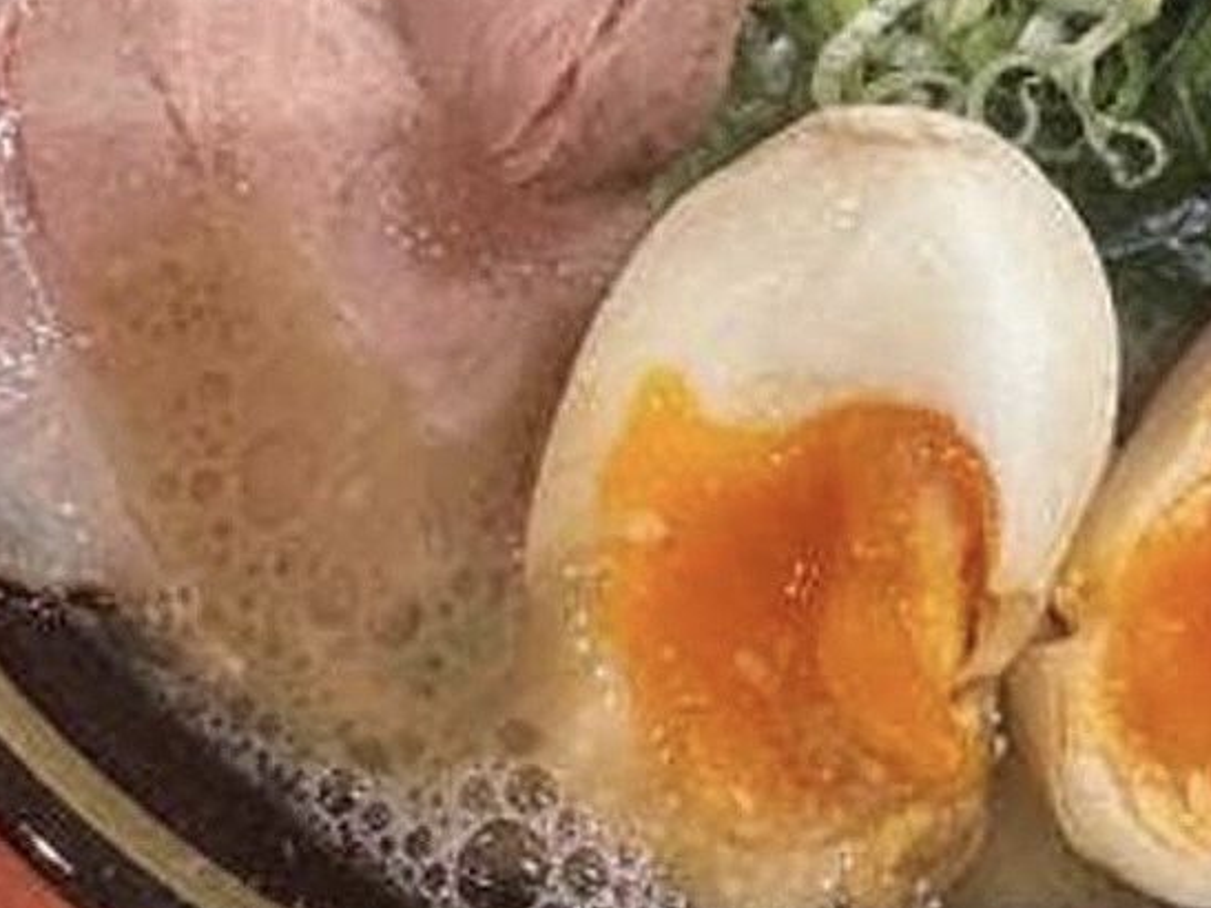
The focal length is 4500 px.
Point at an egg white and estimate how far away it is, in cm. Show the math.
Location: (795, 346)
Opposite edges: (671, 875), (948, 120)
Size in the image = √((948 − 671)² + (875 − 120)²) = 804 px
Real size ≈ 5.4 cm
Depth = focal length × real size ÷ size in the image = 4500 × 5.4 ÷ 804 = 30.2 cm
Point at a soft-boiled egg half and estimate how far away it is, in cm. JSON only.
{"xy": [818, 508], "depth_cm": 30.3}
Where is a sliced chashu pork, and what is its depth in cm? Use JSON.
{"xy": [317, 78], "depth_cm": 32.9}
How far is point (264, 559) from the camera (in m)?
0.320
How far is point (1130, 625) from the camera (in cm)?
30.2
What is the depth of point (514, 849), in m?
0.310
